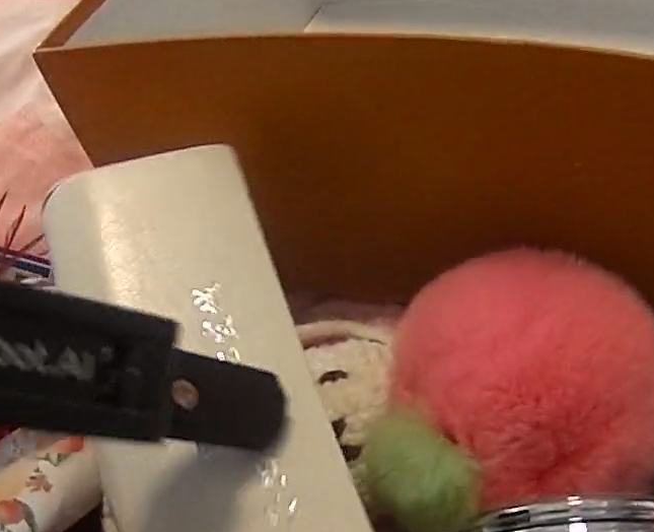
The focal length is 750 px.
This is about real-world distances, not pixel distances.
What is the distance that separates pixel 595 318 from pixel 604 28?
0.244 metres

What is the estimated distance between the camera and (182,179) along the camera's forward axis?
205mm

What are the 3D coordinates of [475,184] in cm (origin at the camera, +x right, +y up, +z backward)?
(4.3, 2.4, -21.9)

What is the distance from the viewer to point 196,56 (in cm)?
21.8

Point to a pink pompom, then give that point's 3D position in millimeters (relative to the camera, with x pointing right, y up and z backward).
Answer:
(528, 377), at (49, -26, -179)

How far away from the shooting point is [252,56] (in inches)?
8.29

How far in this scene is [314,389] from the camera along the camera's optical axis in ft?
0.598

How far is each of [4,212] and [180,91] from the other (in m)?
0.129

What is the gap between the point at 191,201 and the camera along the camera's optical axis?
20.2cm

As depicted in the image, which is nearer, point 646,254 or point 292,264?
point 646,254

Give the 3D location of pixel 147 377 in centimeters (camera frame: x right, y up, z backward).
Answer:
(-2.9, -1.7, -11.9)

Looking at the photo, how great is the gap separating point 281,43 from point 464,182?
0.066 m

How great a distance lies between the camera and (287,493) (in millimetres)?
167

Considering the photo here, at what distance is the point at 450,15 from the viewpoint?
0.407m

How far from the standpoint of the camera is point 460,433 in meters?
0.181

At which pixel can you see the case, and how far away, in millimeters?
(190, 508), 165 millimeters

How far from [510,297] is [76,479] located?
0.124 metres

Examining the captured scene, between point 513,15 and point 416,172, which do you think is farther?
point 513,15

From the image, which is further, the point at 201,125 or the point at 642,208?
the point at 201,125
